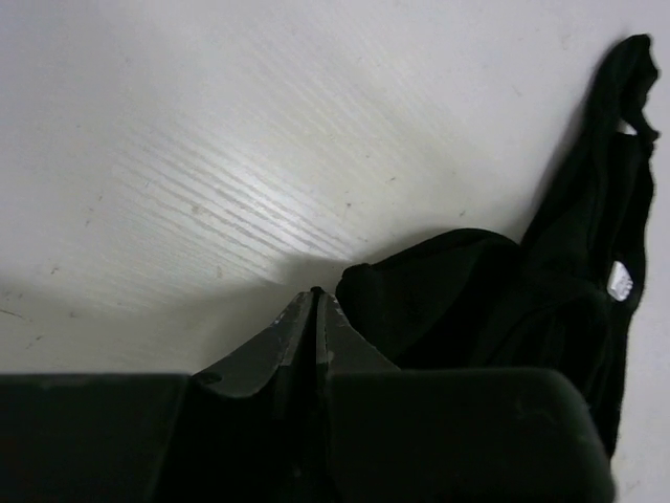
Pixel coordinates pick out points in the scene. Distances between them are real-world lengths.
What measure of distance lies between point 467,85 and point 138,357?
8.03 inches

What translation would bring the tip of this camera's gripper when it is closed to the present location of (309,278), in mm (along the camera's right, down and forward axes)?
(-3, -8, 23)

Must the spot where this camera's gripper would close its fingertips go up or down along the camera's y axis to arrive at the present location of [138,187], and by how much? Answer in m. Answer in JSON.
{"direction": "up", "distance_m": 0.039}

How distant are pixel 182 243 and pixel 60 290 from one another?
39 mm

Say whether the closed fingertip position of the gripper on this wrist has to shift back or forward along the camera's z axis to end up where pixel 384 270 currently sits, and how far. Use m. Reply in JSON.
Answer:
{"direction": "forward", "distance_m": 0.039}

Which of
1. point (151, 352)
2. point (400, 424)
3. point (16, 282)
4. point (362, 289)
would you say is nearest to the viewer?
point (400, 424)

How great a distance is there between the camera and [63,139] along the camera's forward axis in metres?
0.119

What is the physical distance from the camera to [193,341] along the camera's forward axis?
14.7 centimetres

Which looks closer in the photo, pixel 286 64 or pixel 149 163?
pixel 149 163

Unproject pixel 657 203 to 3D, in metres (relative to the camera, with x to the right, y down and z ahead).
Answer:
(0.320, -0.052, 0.390)

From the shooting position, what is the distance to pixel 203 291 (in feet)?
0.484

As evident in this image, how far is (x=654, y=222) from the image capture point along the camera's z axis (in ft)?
1.285

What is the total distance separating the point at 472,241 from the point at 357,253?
7.3cm

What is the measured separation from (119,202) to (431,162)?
0.146 metres

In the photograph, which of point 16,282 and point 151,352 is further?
point 151,352

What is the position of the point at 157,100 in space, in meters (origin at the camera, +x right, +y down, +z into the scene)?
(-0.056, -0.051, 0.133)

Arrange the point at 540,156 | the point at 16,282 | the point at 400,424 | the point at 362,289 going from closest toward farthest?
the point at 400,424 → the point at 16,282 → the point at 362,289 → the point at 540,156

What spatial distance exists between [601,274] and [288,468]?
253 mm

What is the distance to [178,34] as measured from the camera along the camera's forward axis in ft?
0.440

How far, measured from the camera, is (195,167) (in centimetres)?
14.1

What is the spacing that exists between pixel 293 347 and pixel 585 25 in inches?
12.62

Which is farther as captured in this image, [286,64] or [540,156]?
[540,156]

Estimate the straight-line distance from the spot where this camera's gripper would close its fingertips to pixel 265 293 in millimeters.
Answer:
23

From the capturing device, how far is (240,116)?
149mm

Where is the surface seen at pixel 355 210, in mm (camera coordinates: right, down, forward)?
(13, -21, 183)

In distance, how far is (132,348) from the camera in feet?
0.446

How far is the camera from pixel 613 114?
285 millimetres
